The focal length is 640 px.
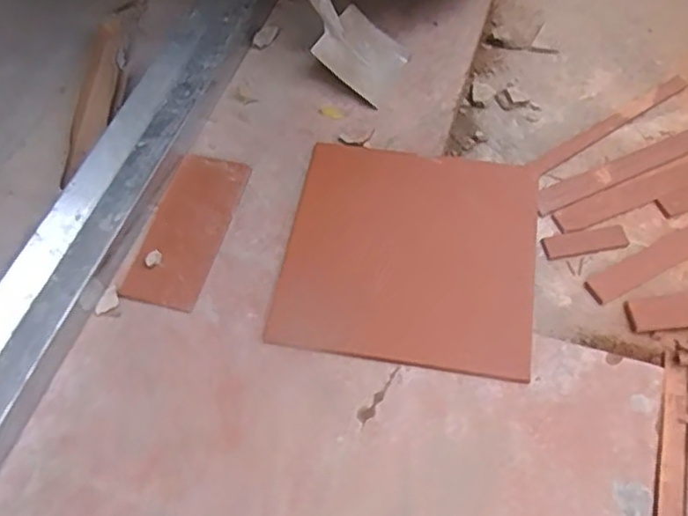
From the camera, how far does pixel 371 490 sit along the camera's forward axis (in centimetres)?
109.0

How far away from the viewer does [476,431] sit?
113.0 cm

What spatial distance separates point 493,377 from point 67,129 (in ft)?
3.84

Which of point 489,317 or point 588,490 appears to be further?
point 489,317

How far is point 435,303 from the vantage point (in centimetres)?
127.1

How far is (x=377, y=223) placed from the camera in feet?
4.51

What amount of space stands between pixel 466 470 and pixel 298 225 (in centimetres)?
59.9

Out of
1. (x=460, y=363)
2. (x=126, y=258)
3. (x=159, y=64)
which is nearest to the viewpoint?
(x=460, y=363)

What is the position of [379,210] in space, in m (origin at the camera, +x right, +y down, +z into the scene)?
(0.076, -0.104, 1.396)

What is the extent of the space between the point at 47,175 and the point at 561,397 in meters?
1.26

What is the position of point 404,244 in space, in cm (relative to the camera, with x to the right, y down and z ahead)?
(12.7, -2.9, 134.6)

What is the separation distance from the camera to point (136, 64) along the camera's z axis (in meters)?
1.66

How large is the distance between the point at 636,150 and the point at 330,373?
93.3cm

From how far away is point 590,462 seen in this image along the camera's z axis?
1.09 meters

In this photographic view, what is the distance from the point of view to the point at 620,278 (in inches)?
53.06

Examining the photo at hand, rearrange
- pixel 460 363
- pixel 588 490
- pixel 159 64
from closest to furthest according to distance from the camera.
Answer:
pixel 588 490, pixel 460 363, pixel 159 64

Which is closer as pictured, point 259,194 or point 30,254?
point 30,254

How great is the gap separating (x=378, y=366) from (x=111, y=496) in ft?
1.69

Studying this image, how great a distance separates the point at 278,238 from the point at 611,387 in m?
0.71

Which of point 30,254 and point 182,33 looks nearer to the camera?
point 30,254

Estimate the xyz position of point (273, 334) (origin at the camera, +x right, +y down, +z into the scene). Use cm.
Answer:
(-13.7, 14.8, 124.9)

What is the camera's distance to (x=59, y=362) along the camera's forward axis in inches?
47.91

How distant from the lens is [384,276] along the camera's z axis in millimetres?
1303
